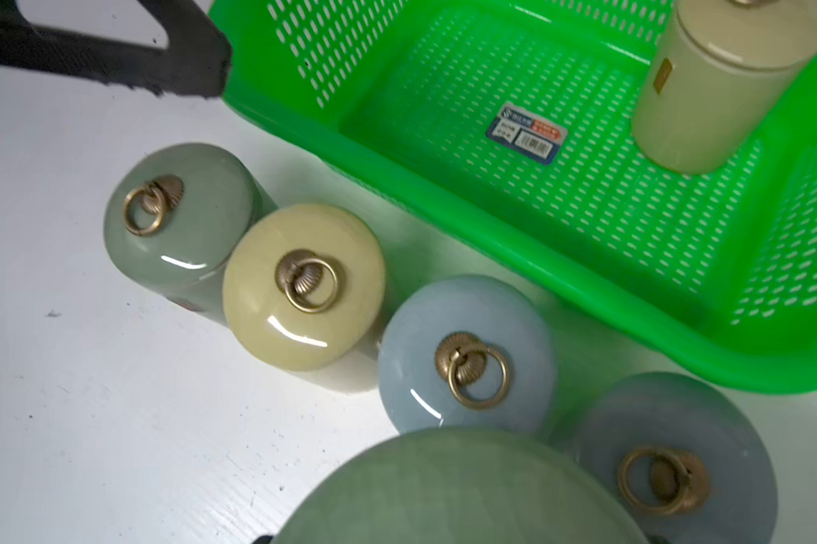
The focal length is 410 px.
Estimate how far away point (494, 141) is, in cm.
31.4
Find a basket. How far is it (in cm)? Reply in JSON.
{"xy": [756, 268], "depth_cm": 25.8}
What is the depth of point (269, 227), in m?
0.199
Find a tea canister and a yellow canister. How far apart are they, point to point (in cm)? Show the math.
Tea canister: at (187, 201), depth: about 20.5 cm
Yellow canister: at (747, 32), depth: about 21.5 cm
Offset across the image: about 29.8 cm
Depth offset = 21.5 - 20.5 = 1.0 cm
Distance = sqrt(offset across the image^2 + depth offset^2) = sqrt(29.8^2 + 1.0^2) = 29.8 cm
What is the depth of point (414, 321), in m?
0.183
